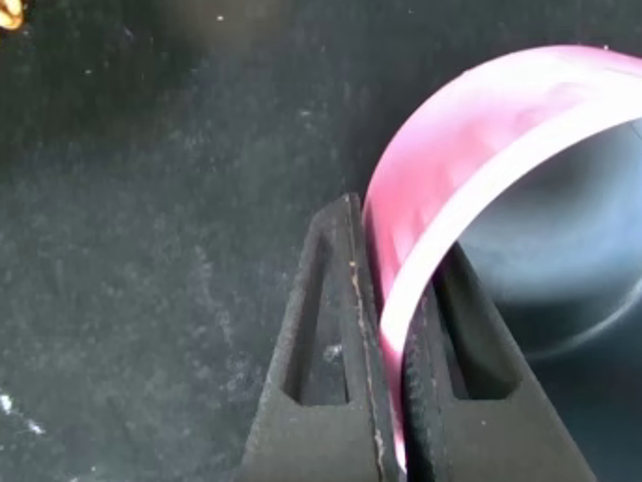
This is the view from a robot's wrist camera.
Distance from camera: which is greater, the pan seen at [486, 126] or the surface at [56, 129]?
The surface at [56, 129].
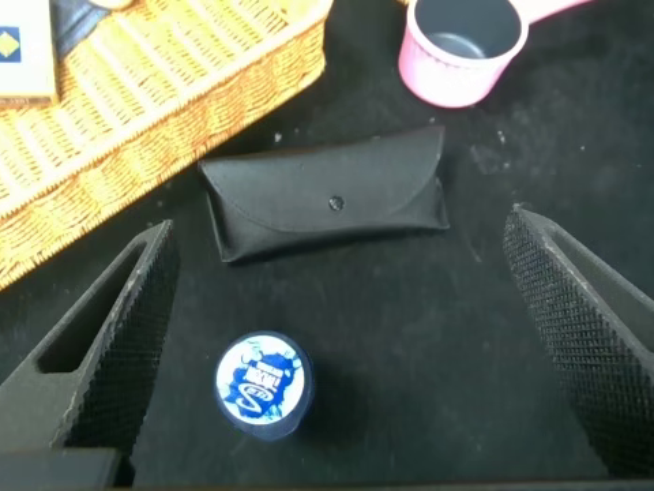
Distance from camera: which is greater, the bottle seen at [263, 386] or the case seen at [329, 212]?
The case.
